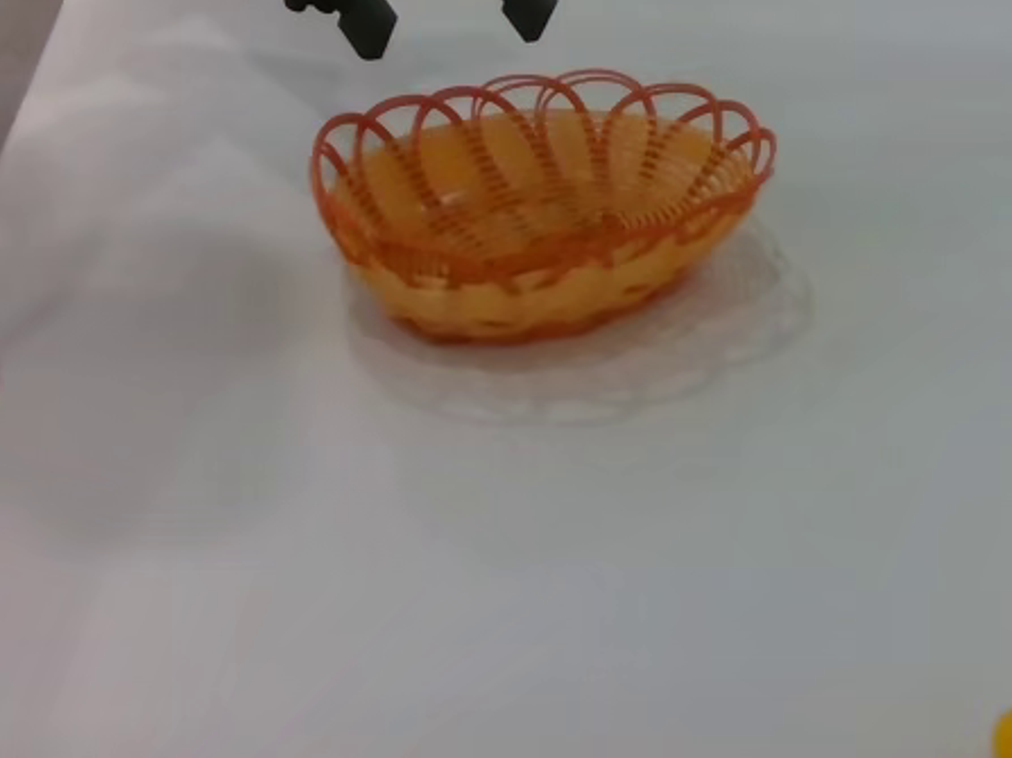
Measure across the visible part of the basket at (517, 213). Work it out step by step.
Physical size ≈ 14.9 cm
Opposite edges: (333, 235), (770, 172)
Apparent size = √((770 − 333)² + (235 − 172)²) = 442 px
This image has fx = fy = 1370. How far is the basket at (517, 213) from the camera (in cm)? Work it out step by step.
Depth = focal length × physical size ÷ apparent size = 1370 × 14.9 ÷ 442 = 46.2 cm
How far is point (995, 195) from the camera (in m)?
0.582
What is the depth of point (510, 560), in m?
0.344
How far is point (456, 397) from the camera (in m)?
0.410
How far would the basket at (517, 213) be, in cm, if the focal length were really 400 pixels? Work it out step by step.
Depth = focal length × physical size ÷ apparent size = 400 × 14.9 ÷ 442 = 13.5 cm
